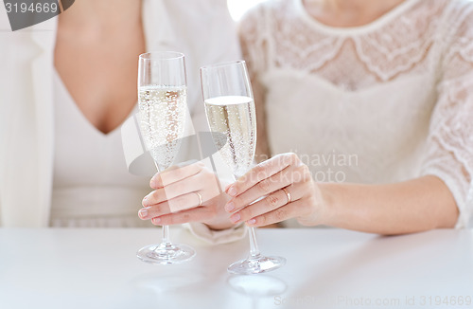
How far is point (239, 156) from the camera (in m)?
0.997
